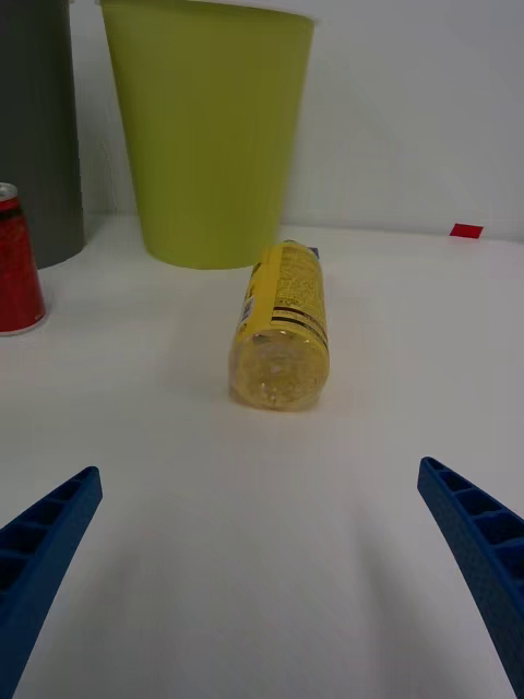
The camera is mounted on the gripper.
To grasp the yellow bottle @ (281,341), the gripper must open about 6 centimetres.
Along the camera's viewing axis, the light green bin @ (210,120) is 37 centimetres out.
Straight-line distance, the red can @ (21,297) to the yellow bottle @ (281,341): 21 centimetres.
